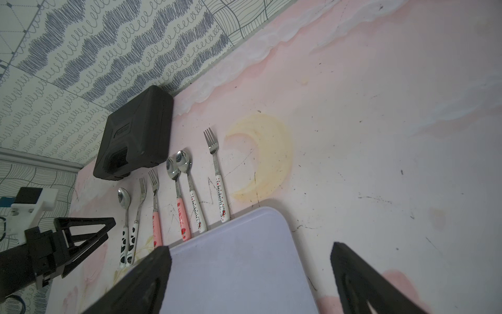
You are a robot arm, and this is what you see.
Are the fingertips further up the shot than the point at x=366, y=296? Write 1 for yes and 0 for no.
1

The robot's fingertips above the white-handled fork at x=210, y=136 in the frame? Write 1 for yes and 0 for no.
0

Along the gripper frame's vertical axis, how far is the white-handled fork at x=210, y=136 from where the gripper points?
down by 0.050 m

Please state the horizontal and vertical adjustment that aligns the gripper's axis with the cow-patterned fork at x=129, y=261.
left by 0.267 m / down by 0.285 m

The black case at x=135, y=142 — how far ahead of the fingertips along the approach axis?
0.306 m

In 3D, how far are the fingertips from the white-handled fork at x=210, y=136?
0.308 m

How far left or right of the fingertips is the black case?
left by 0.263 m

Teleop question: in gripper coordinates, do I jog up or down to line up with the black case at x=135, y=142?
down

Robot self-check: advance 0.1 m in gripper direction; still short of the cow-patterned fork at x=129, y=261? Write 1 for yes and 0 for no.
1

